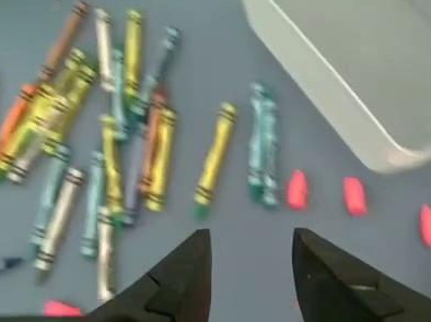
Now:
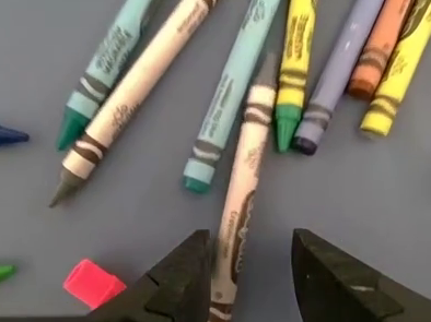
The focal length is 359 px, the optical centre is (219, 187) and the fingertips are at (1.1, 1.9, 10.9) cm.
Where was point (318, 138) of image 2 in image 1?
[130, 221]
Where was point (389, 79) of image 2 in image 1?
[152, 186]
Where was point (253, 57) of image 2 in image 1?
[96, 197]
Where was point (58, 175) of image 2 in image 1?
[36, 272]
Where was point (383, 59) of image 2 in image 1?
[146, 179]
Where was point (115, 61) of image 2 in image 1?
[44, 219]
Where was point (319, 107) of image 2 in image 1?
[127, 208]
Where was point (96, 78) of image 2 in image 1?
[40, 227]
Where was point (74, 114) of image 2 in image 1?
[33, 244]
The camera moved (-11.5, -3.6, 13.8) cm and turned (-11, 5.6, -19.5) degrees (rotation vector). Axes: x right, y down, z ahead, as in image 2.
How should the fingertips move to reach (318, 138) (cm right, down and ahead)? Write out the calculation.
Match in image 1: (130, 221)
Lens distortion: small
With the camera's turn undone = (130, 221) rotated by (11, -5.6, 19.5) degrees = (97, 114)
Disparity in x = 97 - 318 = -221 px
Pixels from centre = 97 - 219 = -122 px
Depth = (focal length · move right - pixels from centre · move ahead) / disparity = (359 · (-11.5) - (-122) · 13.8) / (-221) = (-4128.5 - (-1683.6)) / (-221) = -2444.9 / (-221) = 11.1 cm
Right of the camera = (x - centre x) · depth / focal length = (318 - 219) · 11.1 / 359 = 3.1 cm
Down from the camera = (y - centre y) · depth / focal length = (138 - 187) · 11.1 / 359 = -1.5 cm
From the fingertips = (right, down, depth) - fingertips = (3.1, -1.5, 11.1) - (1.1, 1.9, 10.9) = (2.0, -3.4, 0.2) cm
Between the fingers? no
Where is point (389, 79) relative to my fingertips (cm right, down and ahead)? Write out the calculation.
Match in image 1: (152, 186)
Lens distortion: small
With the camera's turn undone = (152, 186) rotated by (11, -5.6, 19.5) degrees = (130, 87)
Disparity in x = 130 - 389 = -259 px
Pixels from centre = 130 - 219 = -89 px
Depth = (focal length · move right - pixels from centre · move ahead) / disparity = (359 · (-11.5) - (-89) · 13.8) / (-259) = (-4128.5 - (-1228.2)) / (-259) = -2900.3 / (-259) = 11.2 cm
Right of the camera = (x - centre x) · depth / focal length = (389 - 219) · 11.2 / 359 = 5.3 cm
Down from the camera = (y - centre y) · depth / focal length = (79 - 187) · 11.2 / 359 = -3.4 cm
From the fingertips = (right, down, depth) - fingertips = (5.3, -3.4, 11.2) - (1.1, 1.9, 10.9) = (4.2, -5.3, 0.3) cm
Between the fingers? no
